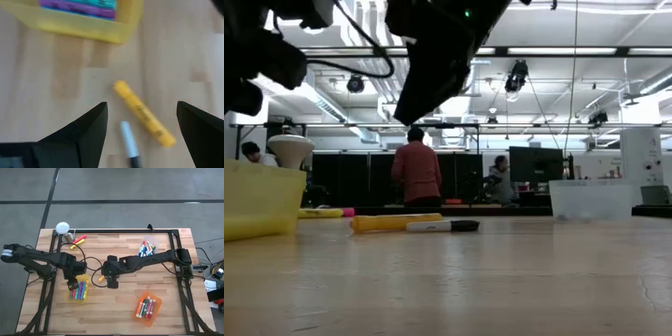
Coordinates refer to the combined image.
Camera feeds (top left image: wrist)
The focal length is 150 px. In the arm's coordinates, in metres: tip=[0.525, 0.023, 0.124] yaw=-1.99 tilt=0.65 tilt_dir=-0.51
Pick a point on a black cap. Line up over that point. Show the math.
Black cap: at (135, 163)
Where the gripper would land: (131, 120)
Gap right in the picture ≈ 0.005 m
Gap up in the picture ≈ -0.057 m
Picture right, in the arm's axes = (cos(yaw), sin(yaw)) = (cos(-1.99), sin(-1.99)) = (-0.407, -0.913)
Picture up, in the arm's axes = (-sin(yaw), cos(yaw)) = (0.913, -0.407)
Move = gap right * picture right + gap up * picture up = 0.005 * (-0.407, -0.913) + (-0.057) * (0.913, -0.407) = (-0.054, 0.019) m
Goal = tip + move = (0.525, 0.023) + (-0.054, 0.019) = (0.471, 0.042) m
Length of the move = sqrt((-0.054)^2 + 0.019^2) = 0.057 m
Lined up before moving (within 0.02 m)? 0.057 >= 0.02, so no
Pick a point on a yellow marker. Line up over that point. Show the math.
Yellow marker: at (143, 113)
Where the gripper would land: (131, 120)
Gap right in the picture ≈ 0.016 m
Gap up in the picture ≈ 0.009 m
Picture right, in the arm's axes = (cos(yaw), sin(yaw)) = (cos(-1.99), sin(-1.99)) = (-0.407, -0.913)
Picture up, in the arm's axes = (-sin(yaw), cos(yaw)) = (0.913, -0.407)
Move = gap right * picture right + gap up * picture up = 0.016 * (-0.407, -0.913) + 0.009 * (0.913, -0.407) = (0.002, -0.018) m
Goal = tip + move = (0.525, 0.023) + (0.002, -0.018) = (0.527, 0.005) m
Length of the move = sqrt(0.002^2 + (-0.018)^2) = 0.018 m
Lined up before moving (within 0.02 m)? 0.018 < 0.02, so yes
